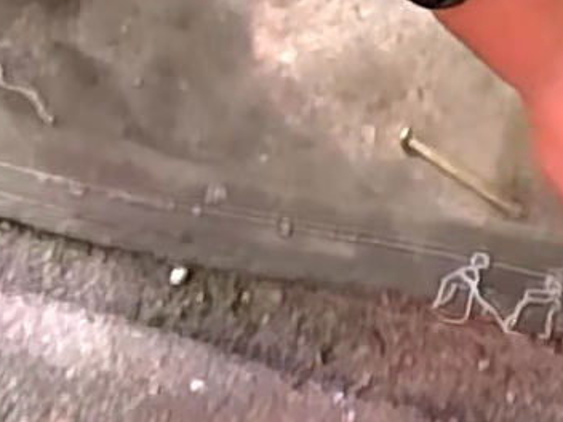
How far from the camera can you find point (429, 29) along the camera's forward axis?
23.36 inches

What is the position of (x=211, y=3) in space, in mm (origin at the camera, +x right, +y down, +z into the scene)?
(-36, -109, 606)

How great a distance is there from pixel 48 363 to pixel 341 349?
0.132m

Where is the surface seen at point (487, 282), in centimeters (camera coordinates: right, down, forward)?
(9.5, 3.2, 50.1)

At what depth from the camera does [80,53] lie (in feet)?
1.942

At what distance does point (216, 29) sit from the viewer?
0.602 metres

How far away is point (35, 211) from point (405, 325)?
18.8cm

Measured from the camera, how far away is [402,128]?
0.576 m

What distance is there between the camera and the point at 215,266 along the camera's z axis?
0.530m

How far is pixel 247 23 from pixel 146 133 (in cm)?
8.4

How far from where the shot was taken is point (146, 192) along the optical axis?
0.546m

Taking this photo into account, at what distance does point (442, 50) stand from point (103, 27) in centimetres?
17.8

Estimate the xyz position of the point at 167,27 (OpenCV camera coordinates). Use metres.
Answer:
(-0.059, -0.095, 0.601)

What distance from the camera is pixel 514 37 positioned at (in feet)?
1.181

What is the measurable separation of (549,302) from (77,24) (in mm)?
288

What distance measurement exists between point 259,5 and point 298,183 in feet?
0.364

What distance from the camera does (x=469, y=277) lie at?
1.660 ft

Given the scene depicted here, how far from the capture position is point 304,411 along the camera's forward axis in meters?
0.472
